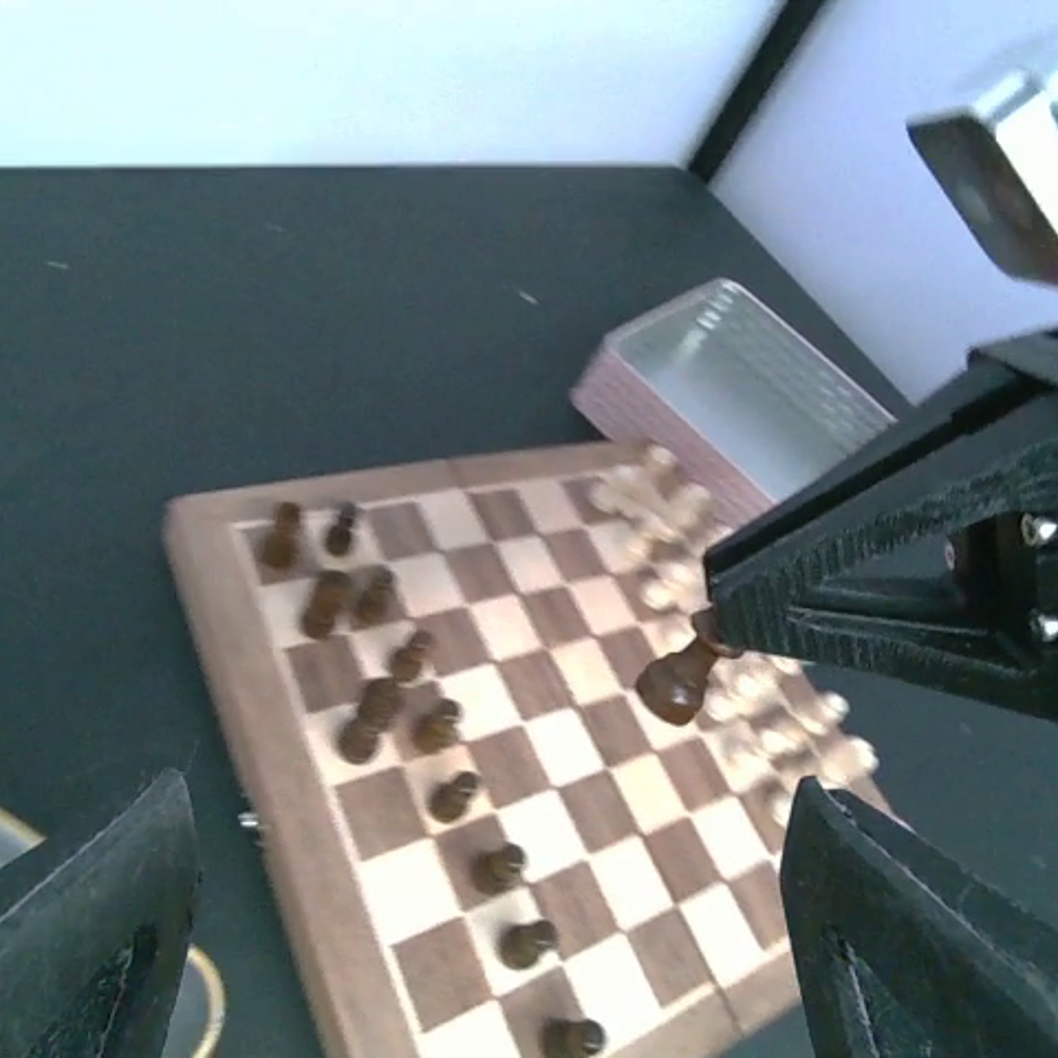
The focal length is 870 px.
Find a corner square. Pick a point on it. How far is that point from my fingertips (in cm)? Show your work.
Where the fingertips would meet: pixel (494, 834), depth ≈ 9.6 cm
Corner square: pixel (444, 975), depth ≈ 30.5 cm
Ahead = object depth - fingertip depth = 30.5 - 9.6 = 20.9 cm
Right of the fingertips ≈ -1.6 cm
Down from the fingertips ≈ 12.3 cm
Straight-line distance = √(ahead² + right² + down²) = √(20.9² + (-1.6)² + 12.3²) = 24.3 cm
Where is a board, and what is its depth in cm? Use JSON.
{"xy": [653, 847], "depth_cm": 36.4}
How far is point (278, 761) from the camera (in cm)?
32.9
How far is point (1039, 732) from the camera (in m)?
0.536
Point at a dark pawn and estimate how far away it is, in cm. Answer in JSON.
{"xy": [340, 534], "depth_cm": 38.4}
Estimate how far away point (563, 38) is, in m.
0.680
